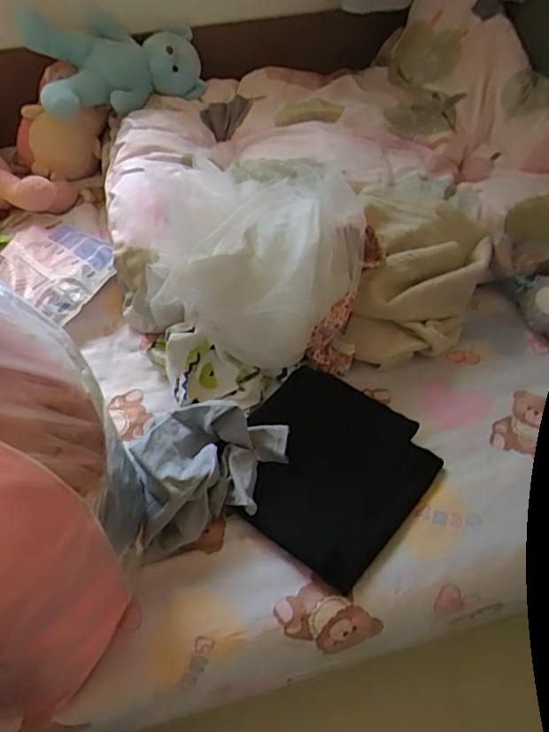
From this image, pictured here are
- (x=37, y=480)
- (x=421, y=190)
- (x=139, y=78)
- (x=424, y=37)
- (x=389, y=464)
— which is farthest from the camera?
(x=424, y=37)

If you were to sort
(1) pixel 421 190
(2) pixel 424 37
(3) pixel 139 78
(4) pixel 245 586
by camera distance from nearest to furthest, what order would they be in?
(4) pixel 245 586, (1) pixel 421 190, (3) pixel 139 78, (2) pixel 424 37

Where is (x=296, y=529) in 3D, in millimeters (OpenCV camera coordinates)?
(29, 217, 706)

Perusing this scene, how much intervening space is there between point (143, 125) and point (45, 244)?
0.292m

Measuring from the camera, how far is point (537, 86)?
1091mm

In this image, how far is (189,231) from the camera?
788mm

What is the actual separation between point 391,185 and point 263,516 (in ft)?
2.084

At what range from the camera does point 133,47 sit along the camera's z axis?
1.097 m

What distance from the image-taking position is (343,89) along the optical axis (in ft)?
3.918

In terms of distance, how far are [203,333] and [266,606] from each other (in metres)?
0.392

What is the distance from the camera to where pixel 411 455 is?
750 millimetres

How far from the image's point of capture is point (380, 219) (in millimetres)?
895

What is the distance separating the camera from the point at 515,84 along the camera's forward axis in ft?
3.929

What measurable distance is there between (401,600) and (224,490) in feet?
0.846

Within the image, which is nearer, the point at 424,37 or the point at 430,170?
the point at 430,170

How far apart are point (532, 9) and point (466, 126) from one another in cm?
31.6

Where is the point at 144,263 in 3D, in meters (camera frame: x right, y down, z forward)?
(-0.198, -0.156, 0.809)

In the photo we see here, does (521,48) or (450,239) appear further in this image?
(521,48)

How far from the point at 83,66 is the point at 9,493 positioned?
39.91 inches

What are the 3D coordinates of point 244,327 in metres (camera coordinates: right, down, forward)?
(-0.044, -0.057, 0.780)

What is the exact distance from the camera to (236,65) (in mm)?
1276

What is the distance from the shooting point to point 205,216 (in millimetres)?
786

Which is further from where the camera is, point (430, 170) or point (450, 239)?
point (430, 170)
